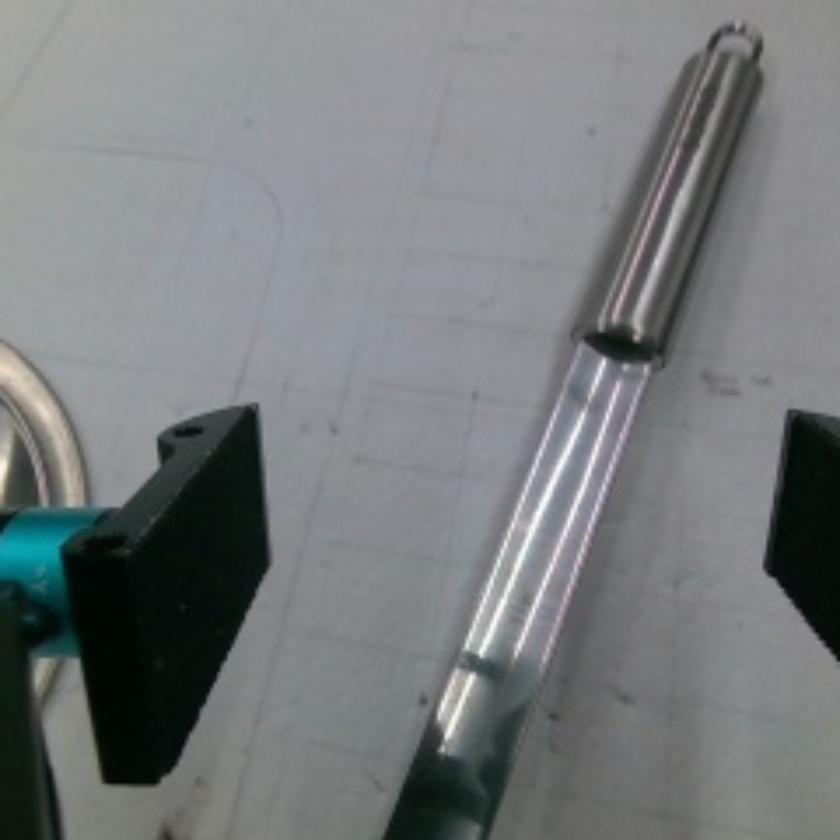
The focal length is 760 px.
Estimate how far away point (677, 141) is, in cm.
18.7
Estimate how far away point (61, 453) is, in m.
0.175
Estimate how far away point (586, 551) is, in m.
0.159
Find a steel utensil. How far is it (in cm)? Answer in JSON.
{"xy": [579, 435], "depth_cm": 17.0}
